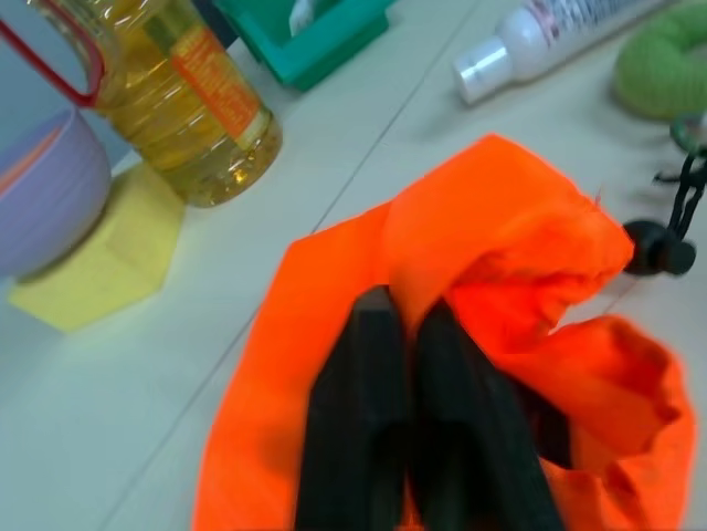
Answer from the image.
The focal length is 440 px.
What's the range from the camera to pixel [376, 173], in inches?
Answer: 10.2 in
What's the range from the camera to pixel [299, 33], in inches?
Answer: 13.5 in
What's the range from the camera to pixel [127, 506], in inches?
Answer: 7.8 in
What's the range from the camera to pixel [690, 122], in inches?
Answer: 6.6 in
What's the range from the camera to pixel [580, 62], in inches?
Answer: 9.1 in
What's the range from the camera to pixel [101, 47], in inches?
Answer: 10.1 in
